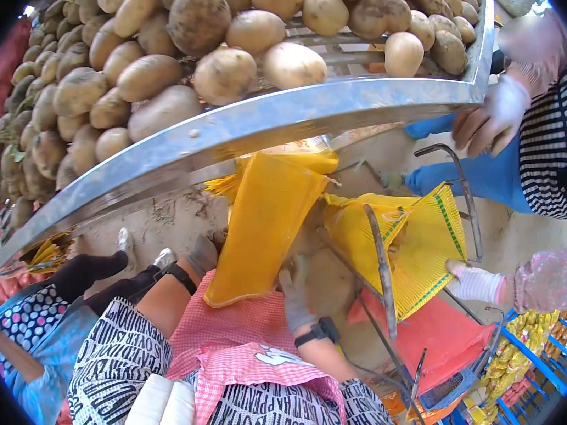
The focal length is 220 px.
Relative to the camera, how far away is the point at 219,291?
45.2 cm

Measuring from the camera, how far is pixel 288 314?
426 mm

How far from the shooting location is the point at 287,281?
43.1 cm

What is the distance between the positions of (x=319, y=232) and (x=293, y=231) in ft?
1.763

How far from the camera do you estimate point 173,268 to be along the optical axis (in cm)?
38.6

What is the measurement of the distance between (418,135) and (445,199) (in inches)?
27.23

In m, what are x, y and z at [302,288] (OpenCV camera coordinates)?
(0.041, 0.171, 0.470)

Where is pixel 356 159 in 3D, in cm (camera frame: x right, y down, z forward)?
(33.8, -24.9, 95.1)

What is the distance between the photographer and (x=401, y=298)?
0.386 m

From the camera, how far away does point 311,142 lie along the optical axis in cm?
70.8

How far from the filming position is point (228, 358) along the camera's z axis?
0.239m

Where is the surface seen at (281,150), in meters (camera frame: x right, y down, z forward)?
(-0.005, -0.178, 0.607)

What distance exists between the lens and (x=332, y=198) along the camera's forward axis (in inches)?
36.40

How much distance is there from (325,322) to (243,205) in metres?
0.314

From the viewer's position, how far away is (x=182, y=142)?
13.5 centimetres
